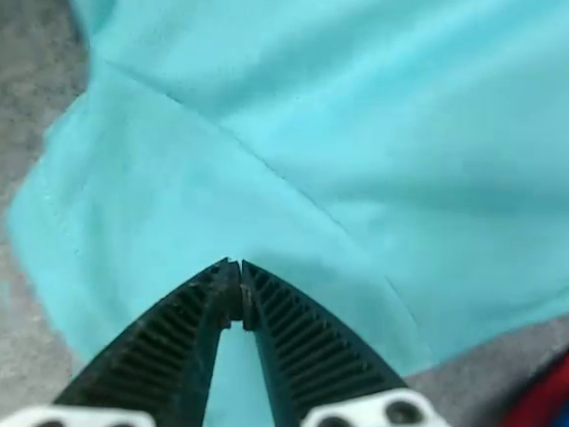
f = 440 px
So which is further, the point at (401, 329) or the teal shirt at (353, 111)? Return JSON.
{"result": "point at (401, 329)"}
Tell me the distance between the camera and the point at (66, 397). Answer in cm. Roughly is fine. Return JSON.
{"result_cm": 8}
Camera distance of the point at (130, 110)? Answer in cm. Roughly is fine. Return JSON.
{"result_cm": 13}
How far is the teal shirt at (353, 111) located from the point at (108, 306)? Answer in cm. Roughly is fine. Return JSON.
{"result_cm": 10}
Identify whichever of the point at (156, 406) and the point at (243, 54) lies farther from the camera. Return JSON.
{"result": "point at (243, 54)"}
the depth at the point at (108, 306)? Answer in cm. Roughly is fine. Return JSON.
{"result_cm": 14}
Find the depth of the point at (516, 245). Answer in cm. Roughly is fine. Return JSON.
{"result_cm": 15}
